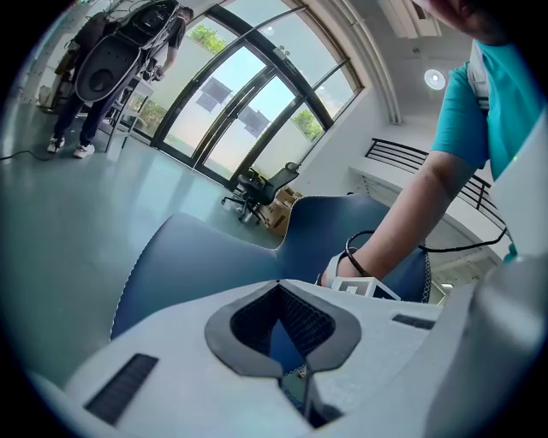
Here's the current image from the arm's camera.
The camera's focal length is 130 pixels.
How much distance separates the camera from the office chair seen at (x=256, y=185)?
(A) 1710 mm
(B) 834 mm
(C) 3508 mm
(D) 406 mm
(A)
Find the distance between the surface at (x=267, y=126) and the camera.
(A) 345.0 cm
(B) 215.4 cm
(B)
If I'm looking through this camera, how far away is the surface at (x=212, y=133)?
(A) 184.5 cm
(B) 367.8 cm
(A)
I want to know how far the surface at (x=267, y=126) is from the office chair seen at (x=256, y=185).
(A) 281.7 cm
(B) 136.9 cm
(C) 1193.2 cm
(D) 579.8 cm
(B)
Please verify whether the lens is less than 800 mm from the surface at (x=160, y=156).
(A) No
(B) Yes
(A)
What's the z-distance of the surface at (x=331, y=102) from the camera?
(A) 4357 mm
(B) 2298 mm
(B)
